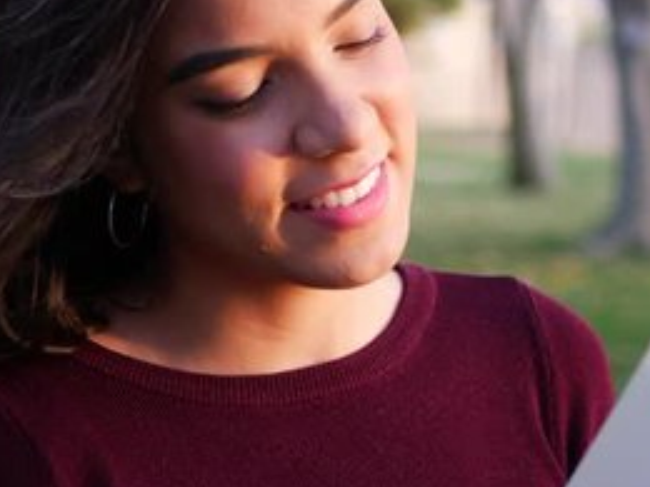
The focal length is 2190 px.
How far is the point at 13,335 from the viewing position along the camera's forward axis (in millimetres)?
1825

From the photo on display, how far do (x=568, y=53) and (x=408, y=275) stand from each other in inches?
1657

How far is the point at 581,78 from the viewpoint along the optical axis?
4421 centimetres

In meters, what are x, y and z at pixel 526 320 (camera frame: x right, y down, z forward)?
(0.18, 0.07, 1.98)

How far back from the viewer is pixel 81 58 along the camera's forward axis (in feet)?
5.83

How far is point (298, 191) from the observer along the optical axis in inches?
67.6

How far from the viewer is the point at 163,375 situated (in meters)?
1.80

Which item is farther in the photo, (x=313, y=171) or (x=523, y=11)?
(x=523, y=11)

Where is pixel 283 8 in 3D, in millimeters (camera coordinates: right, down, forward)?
(-32, -185, 1725)

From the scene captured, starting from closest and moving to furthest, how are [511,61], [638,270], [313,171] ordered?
1. [313,171]
2. [638,270]
3. [511,61]

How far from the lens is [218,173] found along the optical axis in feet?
5.73

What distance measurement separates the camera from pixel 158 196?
1.84m

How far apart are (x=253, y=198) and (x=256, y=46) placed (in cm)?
12

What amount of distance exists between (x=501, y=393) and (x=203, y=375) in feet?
0.90

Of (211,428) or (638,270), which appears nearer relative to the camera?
(211,428)

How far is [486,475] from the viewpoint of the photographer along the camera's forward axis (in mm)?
1838

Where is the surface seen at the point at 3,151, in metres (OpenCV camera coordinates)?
(-0.27, -0.08, 1.82)

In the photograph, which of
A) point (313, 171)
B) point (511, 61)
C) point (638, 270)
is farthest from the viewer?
point (511, 61)

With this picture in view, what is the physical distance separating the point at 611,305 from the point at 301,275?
1014 cm

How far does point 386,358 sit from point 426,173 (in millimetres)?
25790

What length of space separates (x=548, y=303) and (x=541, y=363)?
3.4 inches

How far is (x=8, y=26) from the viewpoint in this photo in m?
1.82

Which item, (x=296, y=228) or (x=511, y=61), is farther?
(x=511, y=61)
